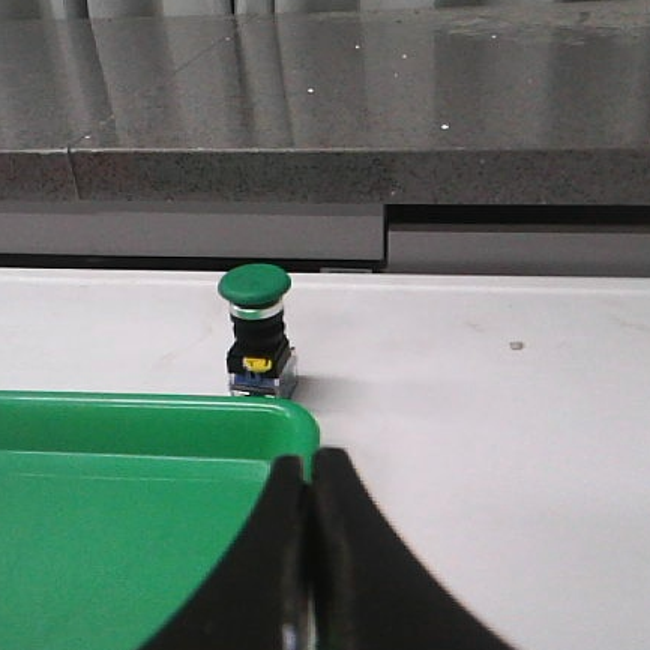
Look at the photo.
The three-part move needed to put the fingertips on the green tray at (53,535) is 11.9 cm to the left, 14.6 cm down and 18.3 cm forward.
